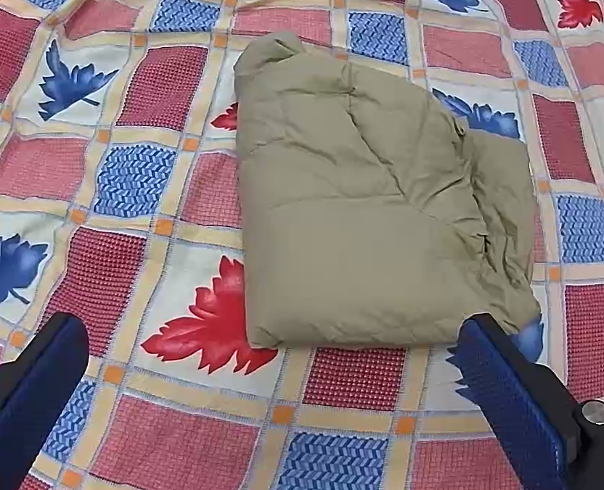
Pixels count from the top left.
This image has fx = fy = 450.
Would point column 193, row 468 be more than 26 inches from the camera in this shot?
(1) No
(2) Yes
1
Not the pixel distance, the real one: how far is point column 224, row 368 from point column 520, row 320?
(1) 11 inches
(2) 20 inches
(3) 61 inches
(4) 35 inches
1
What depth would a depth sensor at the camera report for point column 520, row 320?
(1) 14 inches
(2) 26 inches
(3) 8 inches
1
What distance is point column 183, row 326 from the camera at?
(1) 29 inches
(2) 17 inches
2
